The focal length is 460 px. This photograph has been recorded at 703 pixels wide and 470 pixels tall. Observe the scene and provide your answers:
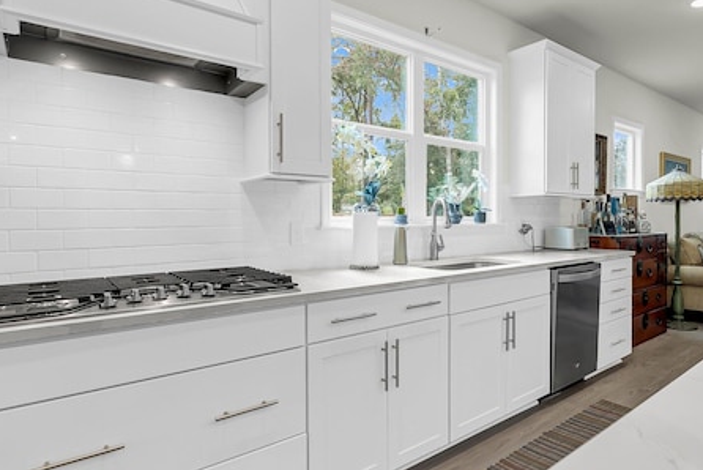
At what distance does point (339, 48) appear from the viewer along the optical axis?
2780 mm

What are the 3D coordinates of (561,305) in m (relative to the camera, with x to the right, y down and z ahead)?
(1.38, 0.46, 2.90)

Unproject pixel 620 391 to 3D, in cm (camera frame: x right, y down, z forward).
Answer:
(188, 109, 306)

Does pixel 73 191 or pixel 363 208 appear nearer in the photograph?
pixel 73 191

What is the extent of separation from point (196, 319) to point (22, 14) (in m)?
1.08

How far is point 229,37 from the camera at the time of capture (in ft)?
6.15

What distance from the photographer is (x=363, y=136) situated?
2804 mm

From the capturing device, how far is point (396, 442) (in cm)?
207

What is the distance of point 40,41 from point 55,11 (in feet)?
0.88

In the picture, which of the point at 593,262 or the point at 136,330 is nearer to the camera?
the point at 136,330

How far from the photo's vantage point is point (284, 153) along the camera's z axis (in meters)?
2.10

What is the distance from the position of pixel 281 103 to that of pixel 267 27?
32 centimetres

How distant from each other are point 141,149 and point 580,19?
11.4ft

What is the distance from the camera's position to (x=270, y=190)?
7.90 feet

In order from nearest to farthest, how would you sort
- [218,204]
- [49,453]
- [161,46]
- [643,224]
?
[49,453] → [161,46] → [218,204] → [643,224]

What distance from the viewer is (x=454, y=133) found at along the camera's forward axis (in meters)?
3.39

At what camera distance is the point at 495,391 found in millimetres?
2514

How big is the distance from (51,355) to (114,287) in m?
0.42

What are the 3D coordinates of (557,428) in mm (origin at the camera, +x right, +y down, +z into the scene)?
(1201, 1121, 2593)

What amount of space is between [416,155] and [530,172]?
3.35ft

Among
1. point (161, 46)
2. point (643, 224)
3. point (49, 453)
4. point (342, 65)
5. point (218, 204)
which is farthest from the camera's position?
point (643, 224)

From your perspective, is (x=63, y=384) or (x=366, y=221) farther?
(x=366, y=221)

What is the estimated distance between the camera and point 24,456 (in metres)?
1.32
